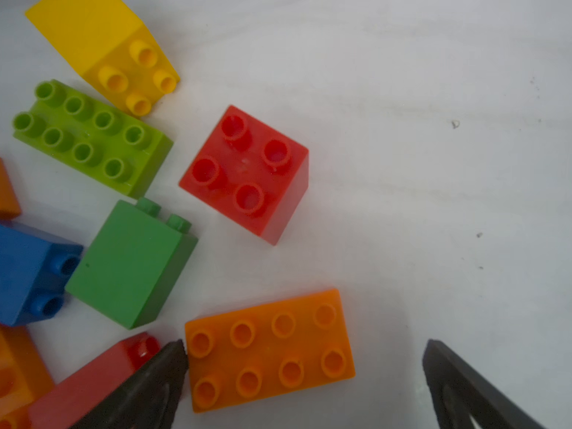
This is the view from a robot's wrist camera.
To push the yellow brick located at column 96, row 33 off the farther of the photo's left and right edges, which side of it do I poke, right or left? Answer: left
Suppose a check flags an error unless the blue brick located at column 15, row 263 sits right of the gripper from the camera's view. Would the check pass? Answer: no
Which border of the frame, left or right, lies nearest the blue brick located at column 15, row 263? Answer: left
